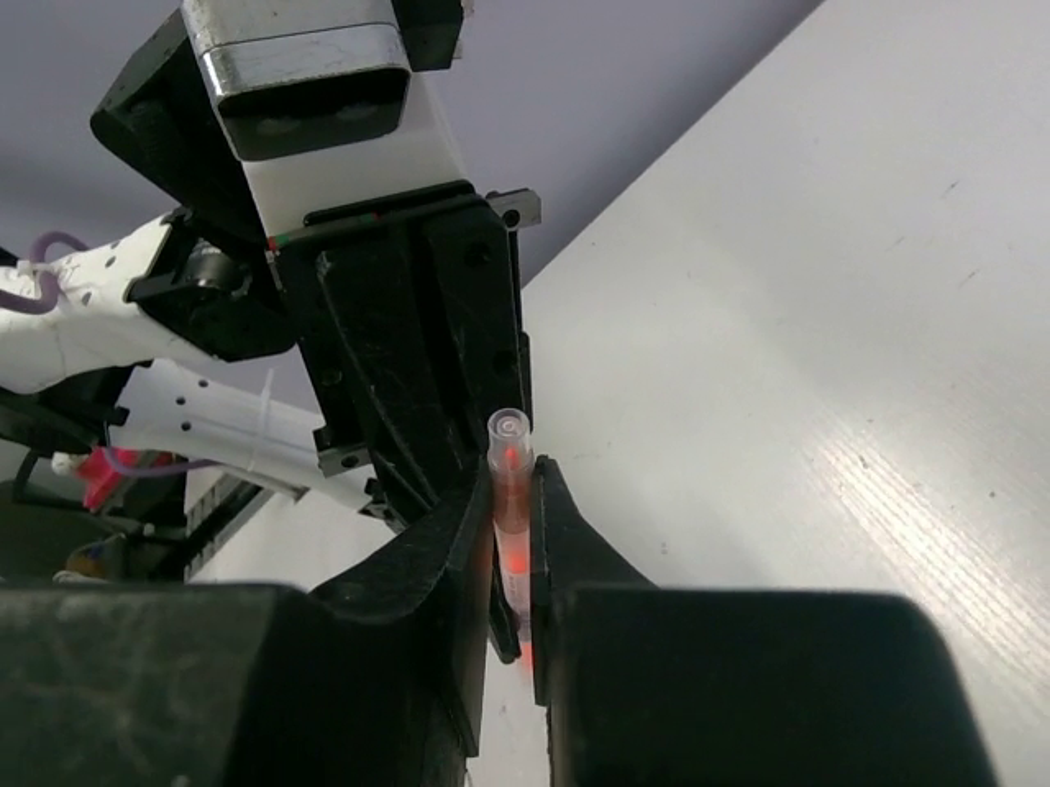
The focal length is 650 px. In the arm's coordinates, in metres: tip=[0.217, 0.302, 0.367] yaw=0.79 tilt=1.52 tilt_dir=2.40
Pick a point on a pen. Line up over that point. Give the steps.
Pen: at (514, 492)
Where the gripper would land: (891, 704)
Gap right in the picture ~ 0.007 m (as if seen from straight overhead; perspective puts the point's pixel left of the landing spot)
Gap up in the picture ~ -0.011 m (as if seen from straight overhead; perspective puts the point's pixel above the landing spot)
Picture right, in the arm's axes = (cos(yaw), sin(yaw)) = (cos(0.79), sin(0.79)) = (0.704, 0.710)
Picture up, in the arm's axes = (-sin(yaw), cos(yaw)) = (-0.710, 0.704)
Move = gap right * picture right + gap up * picture up = 0.007 * (0.704, 0.710) + (-0.011) * (-0.710, 0.704) = (0.013, -0.003) m
Target = tip + move = (0.217, 0.302) + (0.013, -0.003) = (0.230, 0.299) m
Distance to move = sqrt(0.013**2 + (-0.003)**2) = 0.013 m
Lined up already (within 0.02 m)? 0.013 < 0.02, so yes
